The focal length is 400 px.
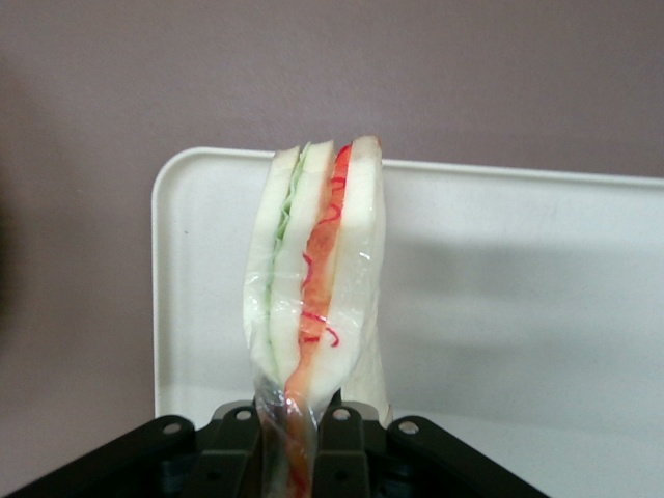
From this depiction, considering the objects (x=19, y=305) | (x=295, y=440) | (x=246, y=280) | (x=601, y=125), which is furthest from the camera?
(x=19, y=305)

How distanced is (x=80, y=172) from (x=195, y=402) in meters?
0.167

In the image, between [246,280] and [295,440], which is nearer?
[295,440]

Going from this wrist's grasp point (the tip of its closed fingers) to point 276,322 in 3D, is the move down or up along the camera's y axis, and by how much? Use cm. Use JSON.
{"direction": "up", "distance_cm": 3.0}

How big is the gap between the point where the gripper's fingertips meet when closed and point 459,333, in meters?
0.112

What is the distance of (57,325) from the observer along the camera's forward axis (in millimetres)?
278

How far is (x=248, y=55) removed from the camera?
0.228m

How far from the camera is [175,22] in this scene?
0.231 meters

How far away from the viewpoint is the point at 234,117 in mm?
236

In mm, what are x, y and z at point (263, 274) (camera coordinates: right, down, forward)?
(-25, 7, 138)

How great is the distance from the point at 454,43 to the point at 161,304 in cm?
22.8

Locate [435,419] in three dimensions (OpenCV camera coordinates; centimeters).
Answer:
(6.2, 10.2, 24.7)

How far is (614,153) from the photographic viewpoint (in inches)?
8.22

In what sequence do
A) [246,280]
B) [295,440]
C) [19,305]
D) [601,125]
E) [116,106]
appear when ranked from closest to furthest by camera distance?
[295,440], [246,280], [601,125], [116,106], [19,305]

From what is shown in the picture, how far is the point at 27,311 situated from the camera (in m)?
0.279

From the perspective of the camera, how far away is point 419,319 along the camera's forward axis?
237mm

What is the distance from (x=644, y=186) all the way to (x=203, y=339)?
268 mm

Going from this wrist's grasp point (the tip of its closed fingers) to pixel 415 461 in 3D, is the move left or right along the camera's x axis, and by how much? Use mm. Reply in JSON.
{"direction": "right", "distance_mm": 32}

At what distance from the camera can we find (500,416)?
241mm

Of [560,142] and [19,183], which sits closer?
[560,142]

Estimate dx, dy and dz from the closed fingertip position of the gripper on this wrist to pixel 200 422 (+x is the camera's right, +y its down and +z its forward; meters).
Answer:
(-0.079, 0.062, 0.108)

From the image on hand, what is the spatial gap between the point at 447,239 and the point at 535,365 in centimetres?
9.1

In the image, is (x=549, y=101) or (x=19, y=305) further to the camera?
(x=19, y=305)

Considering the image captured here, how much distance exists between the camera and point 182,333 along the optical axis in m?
0.261

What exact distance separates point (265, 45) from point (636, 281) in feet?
0.799

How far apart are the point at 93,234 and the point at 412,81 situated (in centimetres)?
22.0

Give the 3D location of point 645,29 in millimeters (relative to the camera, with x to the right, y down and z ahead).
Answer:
(153, -110, 198)
